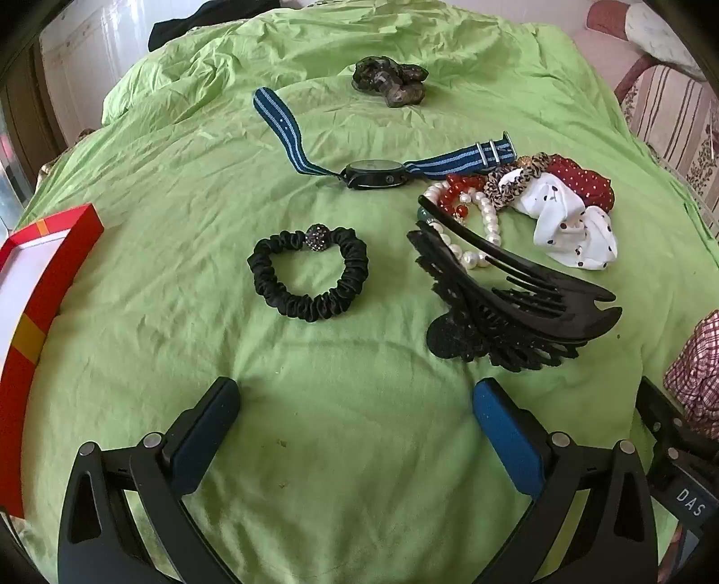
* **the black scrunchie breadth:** 5.2 centimeters
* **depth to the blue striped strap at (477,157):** 16.8 centimeters
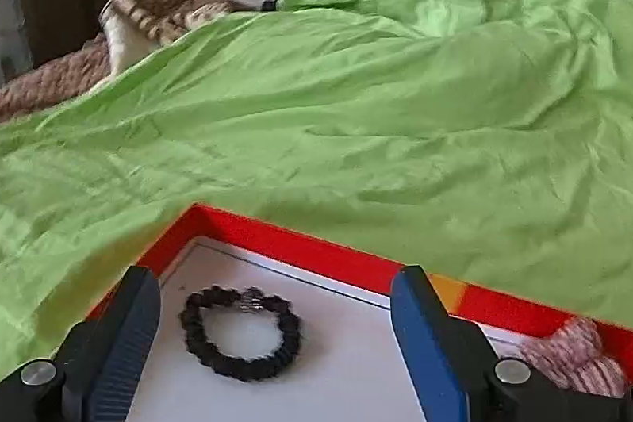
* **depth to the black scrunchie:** 20.8 centimeters
